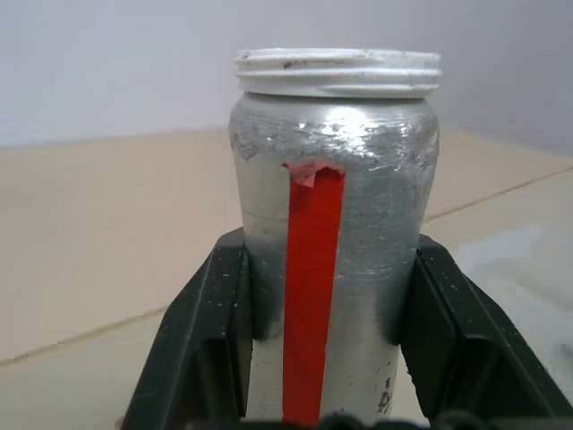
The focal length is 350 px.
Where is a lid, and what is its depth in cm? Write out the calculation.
Position in the image: (377, 73)
Endpoints: (237, 70), (440, 75)
Size in the image = √((440 − 237)² + (75 − 70)²) = 203 px
Physical size ≈ 3.7 cm
Distance from the camera = focal length × physical size / size in the image = 350 × 3.7 / 203 = 6.4 cm
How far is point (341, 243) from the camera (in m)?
0.064
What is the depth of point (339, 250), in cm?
6.4
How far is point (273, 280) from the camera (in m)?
0.074
